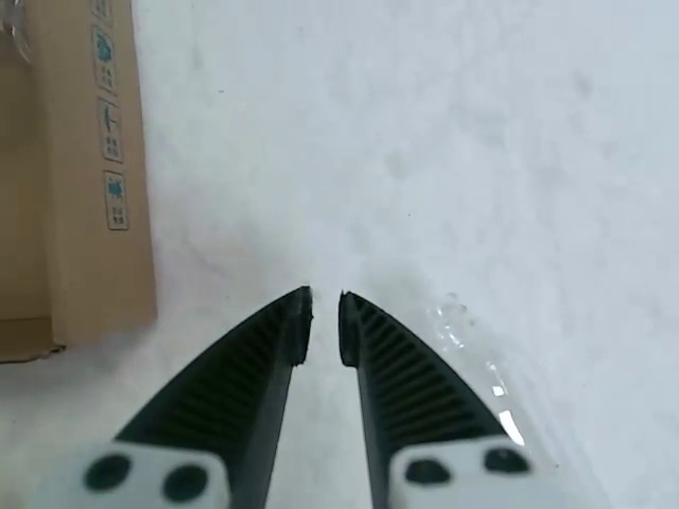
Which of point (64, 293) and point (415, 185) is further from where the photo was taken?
point (415, 185)

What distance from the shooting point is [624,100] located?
166 millimetres

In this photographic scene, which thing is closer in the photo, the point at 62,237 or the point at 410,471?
the point at 410,471

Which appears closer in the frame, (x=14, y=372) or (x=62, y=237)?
(x=62, y=237)

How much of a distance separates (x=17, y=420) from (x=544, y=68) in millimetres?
236

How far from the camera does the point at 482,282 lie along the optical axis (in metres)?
0.170

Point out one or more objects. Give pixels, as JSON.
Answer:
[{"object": "clear glint", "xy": [472, 339]}]

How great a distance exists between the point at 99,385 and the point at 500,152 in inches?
6.76

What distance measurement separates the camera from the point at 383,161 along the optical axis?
17.3cm

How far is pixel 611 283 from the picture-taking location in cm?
16.5

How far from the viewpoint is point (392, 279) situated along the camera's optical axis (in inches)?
6.84

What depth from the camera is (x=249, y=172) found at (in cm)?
18.0

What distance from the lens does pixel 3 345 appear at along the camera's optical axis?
0.466 ft

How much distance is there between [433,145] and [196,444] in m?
0.128

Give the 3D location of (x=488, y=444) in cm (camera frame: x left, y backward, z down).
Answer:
(-2.3, -8.1, 3.2)

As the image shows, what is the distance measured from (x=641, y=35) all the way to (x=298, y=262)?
0.145 meters

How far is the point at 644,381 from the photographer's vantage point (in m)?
0.164

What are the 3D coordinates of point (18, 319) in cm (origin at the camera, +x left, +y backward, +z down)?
(12.5, -18.1, 2.5)
